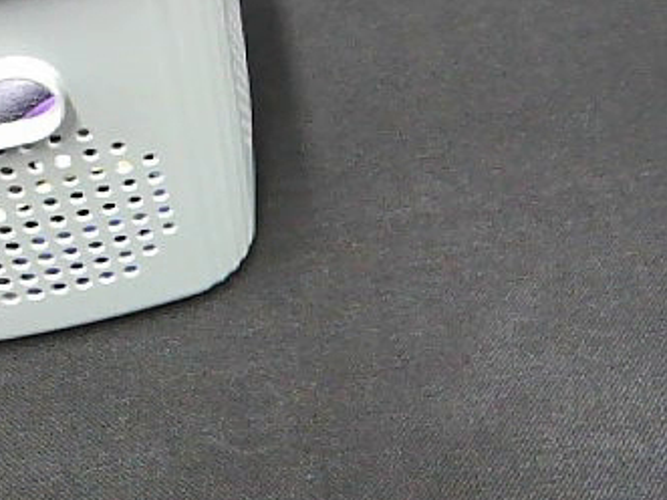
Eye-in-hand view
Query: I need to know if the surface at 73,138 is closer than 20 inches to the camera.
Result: yes
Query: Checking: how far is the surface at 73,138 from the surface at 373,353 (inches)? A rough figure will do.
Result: 6 inches
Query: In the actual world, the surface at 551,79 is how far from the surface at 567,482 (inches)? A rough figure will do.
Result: 9 inches
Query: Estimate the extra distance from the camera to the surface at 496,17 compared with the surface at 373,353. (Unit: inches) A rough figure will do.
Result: 5 inches
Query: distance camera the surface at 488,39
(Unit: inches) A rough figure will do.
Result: 21 inches
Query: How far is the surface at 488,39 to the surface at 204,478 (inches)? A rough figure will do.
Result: 11 inches
